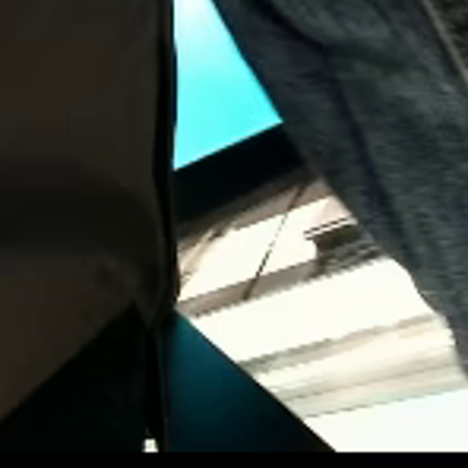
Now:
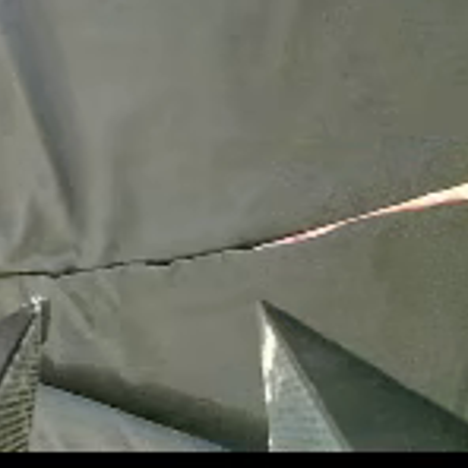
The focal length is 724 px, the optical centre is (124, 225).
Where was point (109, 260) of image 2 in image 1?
out of view
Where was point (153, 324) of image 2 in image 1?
out of view
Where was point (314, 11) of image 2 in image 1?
out of view
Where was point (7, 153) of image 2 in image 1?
out of view
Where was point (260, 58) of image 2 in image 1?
out of view
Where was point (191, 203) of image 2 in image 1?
out of view
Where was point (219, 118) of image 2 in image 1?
out of view
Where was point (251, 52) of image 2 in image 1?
out of view
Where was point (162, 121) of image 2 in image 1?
out of view
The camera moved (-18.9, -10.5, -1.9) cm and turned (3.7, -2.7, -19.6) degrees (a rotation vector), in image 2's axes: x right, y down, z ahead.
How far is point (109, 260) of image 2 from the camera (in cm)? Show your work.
In image 1: out of view, so can't triangulate
Depth ≈ 42.0 cm
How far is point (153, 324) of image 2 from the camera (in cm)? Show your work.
In image 1: out of view, so can't triangulate
Depth ≈ 41.2 cm
